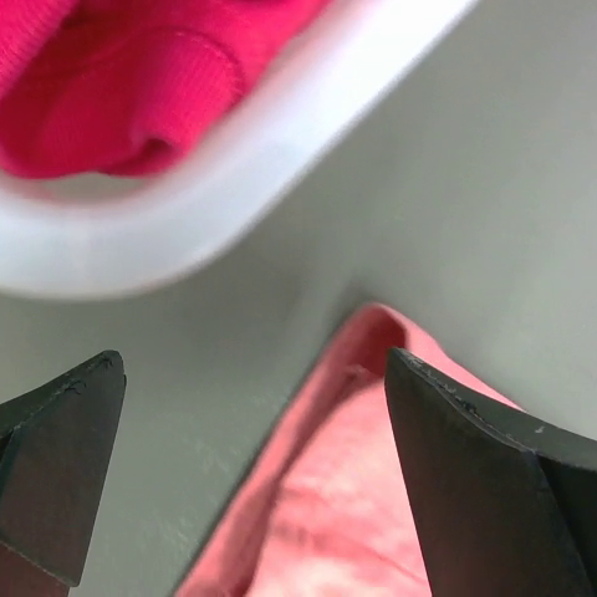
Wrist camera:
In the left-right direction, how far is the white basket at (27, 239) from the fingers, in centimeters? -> That's 3.3 cm to the left.
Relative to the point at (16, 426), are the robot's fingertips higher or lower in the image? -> The robot's fingertips are higher in the image.
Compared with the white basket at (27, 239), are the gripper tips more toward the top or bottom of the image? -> The gripper tips are nearer the bottom of the image than the white basket at (27, 239).
